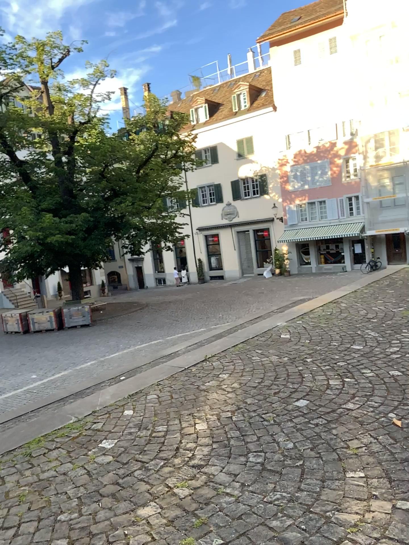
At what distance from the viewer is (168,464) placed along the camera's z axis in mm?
2656

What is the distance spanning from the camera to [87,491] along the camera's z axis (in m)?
2.45

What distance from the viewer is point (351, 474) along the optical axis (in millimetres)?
2365

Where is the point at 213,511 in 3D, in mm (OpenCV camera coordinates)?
(46, 1179, 2197)

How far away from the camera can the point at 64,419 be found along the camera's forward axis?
3424 mm

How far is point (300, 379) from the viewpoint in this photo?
3854 mm

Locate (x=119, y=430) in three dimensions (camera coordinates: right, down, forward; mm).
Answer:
(-590, 1146, 3193)

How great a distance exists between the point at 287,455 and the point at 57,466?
1378 millimetres

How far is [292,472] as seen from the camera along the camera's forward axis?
244 cm

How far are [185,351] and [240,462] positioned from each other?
241 centimetres

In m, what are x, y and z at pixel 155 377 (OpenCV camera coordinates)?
(-0.45, 1.03, 4.26)

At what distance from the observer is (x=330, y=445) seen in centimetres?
269

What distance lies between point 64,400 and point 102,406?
33 centimetres

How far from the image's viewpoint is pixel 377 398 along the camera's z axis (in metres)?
3.28

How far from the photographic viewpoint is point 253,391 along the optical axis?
3.69 metres
